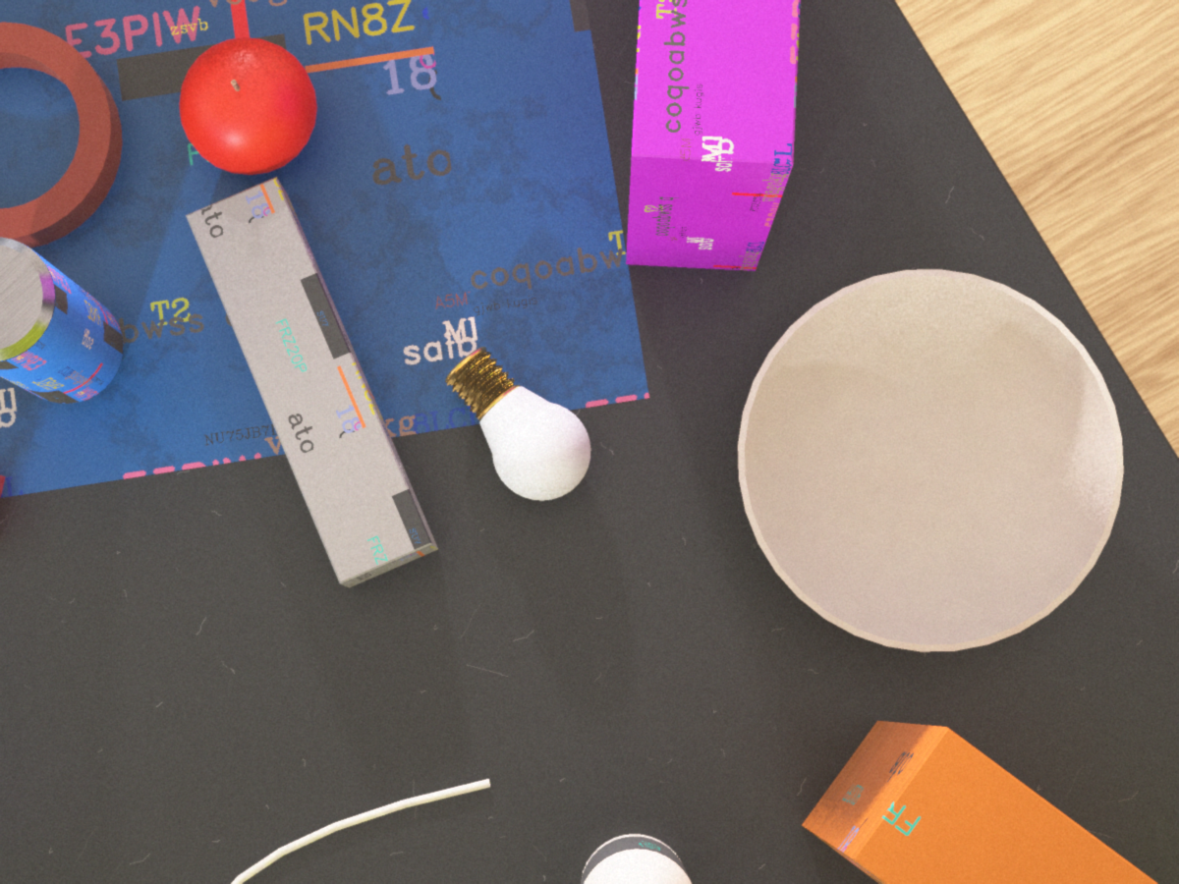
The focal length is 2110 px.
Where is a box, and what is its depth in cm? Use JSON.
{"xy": [311, 383], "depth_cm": 96.6}
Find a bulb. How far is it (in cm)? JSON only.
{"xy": [523, 429], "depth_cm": 95.6}
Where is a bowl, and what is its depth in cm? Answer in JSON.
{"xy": [930, 460], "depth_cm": 99.2}
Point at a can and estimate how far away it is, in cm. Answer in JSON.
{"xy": [53, 330], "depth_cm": 88.4}
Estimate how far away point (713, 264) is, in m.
0.997
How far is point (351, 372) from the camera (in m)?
0.966
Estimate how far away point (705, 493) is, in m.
0.995
